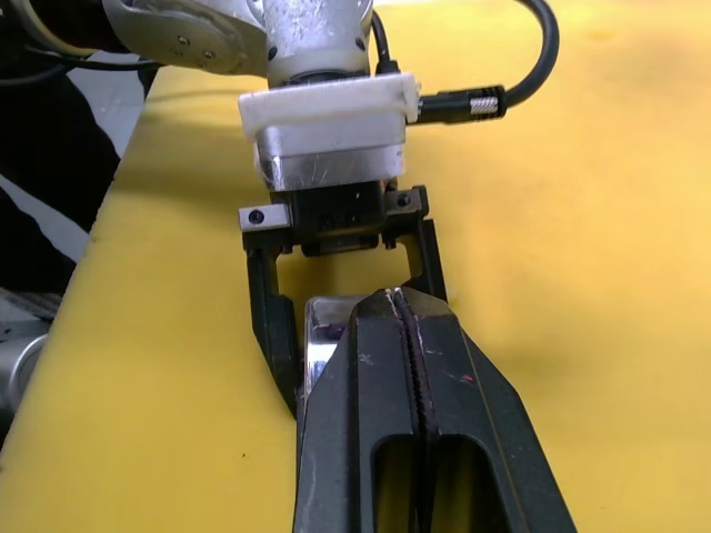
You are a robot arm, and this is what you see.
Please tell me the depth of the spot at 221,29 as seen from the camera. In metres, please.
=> 0.201 metres
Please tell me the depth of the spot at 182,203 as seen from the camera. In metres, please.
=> 0.246 metres
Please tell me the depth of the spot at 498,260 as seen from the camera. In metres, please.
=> 0.223 metres
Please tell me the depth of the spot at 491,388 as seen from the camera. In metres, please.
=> 0.067 metres
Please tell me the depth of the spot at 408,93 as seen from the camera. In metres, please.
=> 0.132 metres
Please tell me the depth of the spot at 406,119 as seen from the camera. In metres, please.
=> 0.139 metres
